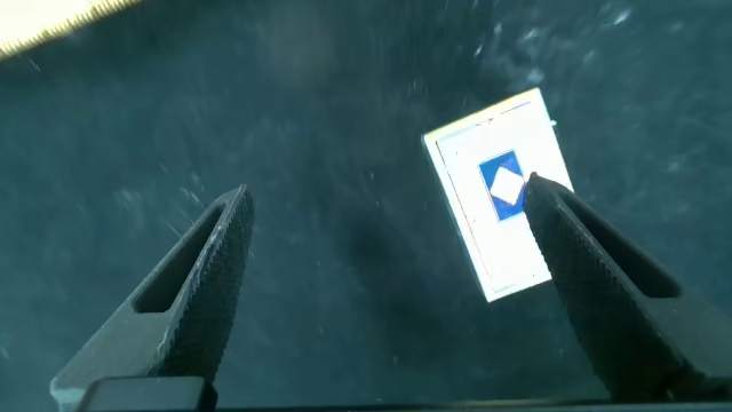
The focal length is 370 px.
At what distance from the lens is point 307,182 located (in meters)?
0.210

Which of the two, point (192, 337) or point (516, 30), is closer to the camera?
point (192, 337)

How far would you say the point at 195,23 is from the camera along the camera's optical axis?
20.0 centimetres

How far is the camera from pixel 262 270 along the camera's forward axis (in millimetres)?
218

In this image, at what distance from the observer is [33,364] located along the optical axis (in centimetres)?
23.0

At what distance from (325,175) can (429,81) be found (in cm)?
7.7

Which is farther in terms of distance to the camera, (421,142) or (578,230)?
(421,142)

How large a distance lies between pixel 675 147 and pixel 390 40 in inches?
6.55

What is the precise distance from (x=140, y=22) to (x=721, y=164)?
328mm

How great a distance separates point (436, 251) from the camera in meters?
0.213

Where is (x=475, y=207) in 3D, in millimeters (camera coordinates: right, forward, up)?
(61, 192, -2)

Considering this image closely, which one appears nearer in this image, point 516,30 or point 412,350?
point 516,30

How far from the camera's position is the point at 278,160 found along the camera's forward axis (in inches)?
8.22

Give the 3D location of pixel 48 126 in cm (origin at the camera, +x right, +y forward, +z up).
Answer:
(-17.8, 21.0, 4.5)

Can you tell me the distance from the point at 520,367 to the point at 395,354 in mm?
76

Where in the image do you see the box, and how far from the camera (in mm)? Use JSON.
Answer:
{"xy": [480, 240], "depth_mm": 195}

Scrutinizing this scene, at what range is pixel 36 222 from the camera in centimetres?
21.8

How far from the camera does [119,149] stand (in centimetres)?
21.0
